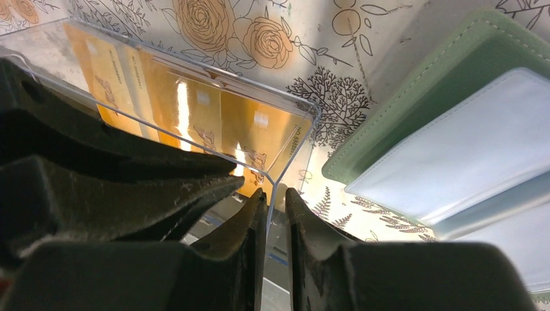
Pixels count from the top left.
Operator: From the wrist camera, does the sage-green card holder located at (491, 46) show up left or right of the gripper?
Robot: Going by the photo, right.
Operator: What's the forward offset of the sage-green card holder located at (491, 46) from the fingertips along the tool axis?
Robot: Roughly 7 mm.
